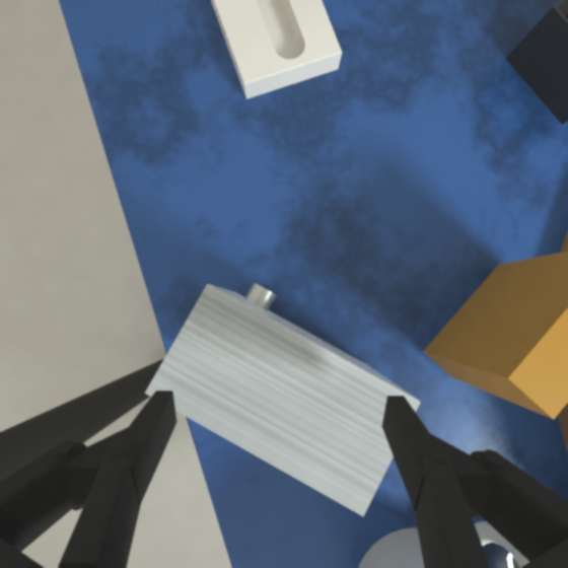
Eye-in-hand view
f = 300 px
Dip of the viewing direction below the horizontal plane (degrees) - 86 deg
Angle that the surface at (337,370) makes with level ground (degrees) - 0 deg
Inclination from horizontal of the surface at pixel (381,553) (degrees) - 90 deg
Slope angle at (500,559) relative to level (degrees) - 90 deg
